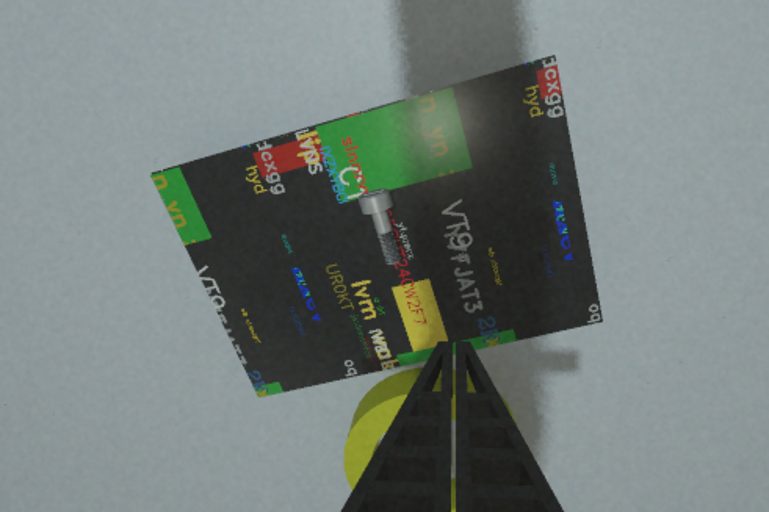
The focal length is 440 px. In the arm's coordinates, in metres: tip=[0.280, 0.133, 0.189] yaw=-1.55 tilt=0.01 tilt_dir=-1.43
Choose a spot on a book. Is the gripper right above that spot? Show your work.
Book: at (447, 216)
Spot straight below the gripper: (452, 227)
Gap right in the picture ≈ -0.003 m
Gap up in the picture ≈ 0.006 m
Picture right, in the arm's axes = (cos(yaw), sin(yaw)) = (cos(-1.55), sin(-1.55)) = (0.021, -1.000)
Picture up, in the arm's axes = (-sin(yaw), cos(yaw)) = (1.000, 0.021)
Move = gap right * picture right + gap up * picture up = -0.003 * (0.021, -1.000) + 0.006 * (1.000, 0.021) = (0.006, 0.003) m
Target = tip + move = (0.280, 0.133) + (0.006, 0.003) = (0.286, 0.136) m
Length of the move = sqrt(0.006^2 + 0.003^2) = 0.007 m
Lined up (within 0.02 m)? 0.007 < 0.02, so yes
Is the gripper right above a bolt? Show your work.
Bolt: at (382, 221)
Spot straight below the gripper: (452, 227)
Gap right in the picture ≈ -0.033 m
Gap up in the picture ≈ 0.007 m
Picture right, in the arm's axes = (cos(yaw), sin(yaw)) = (cos(-1.55), sin(-1.55)) = (0.021, -1.000)
Picture up, in the arm's axes = (-sin(yaw), cos(yaw)) = (1.000, 0.021)
Move = gap right * picture right + gap up * picture up = -0.033 * (0.021, -1.000) + 0.007 * (1.000, 0.021) = (0.006, 0.033) m
Target = tip + move = (0.280, 0.133) + (0.006, 0.033) = (0.286, 0.166) m
Length of the move = sqrt(0.006^2 + 0.033^2) = 0.034 m
Lined up (within 0.02 m)? 0.034 >= 0.02, so no
